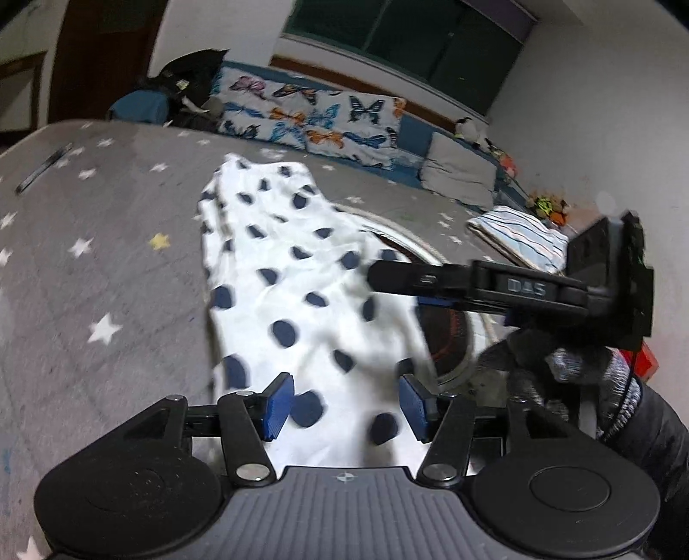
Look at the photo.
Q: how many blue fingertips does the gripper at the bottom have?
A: it has two blue fingertips.
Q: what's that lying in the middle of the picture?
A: it's a white cloth with dark polka dots.
Q: Estimate how far from the lens the grey star-patterned table at column 108, row 267 is. (in cm) Roughly is fine.
A: 20
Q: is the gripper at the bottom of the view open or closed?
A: it's open, with its jaws spread apart.
Q: camera to the spot at column 528, row 186 distance pls
(in cm) Roughly is fine.
A: 213
